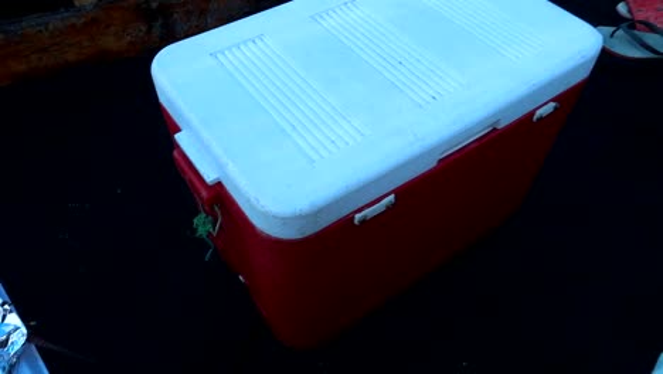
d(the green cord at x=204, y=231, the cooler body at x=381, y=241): 26 centimeters.
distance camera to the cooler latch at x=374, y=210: 104 centimeters.
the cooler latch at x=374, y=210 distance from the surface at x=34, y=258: 73 centimeters.
